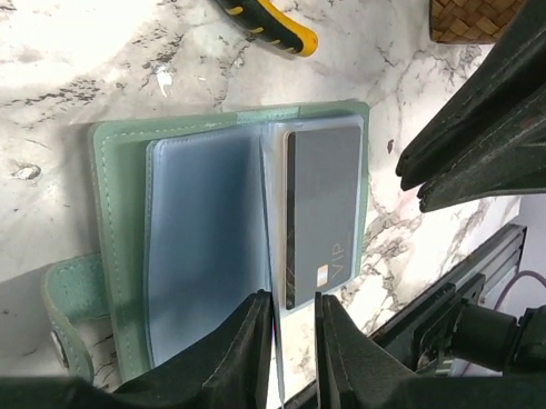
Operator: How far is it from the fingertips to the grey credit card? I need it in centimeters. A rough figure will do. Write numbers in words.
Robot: eight centimetres
